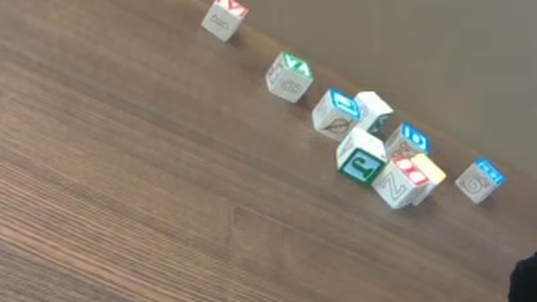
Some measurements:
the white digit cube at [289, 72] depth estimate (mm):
536
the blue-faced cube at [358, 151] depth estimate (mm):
485
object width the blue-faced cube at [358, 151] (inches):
1.5
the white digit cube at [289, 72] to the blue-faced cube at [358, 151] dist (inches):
3.8
